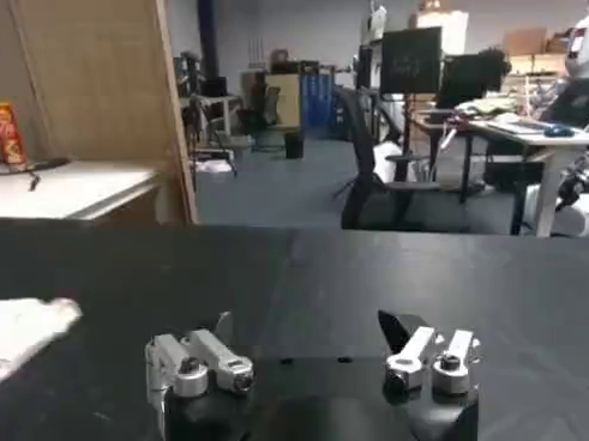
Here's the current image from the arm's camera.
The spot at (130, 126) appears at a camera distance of 5.0ft.
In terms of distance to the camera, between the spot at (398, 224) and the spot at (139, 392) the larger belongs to the spot at (398, 224).
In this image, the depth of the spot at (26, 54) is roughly 4.6ft.
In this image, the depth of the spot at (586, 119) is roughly 4.9ft.
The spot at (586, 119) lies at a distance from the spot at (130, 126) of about 5.7ft.
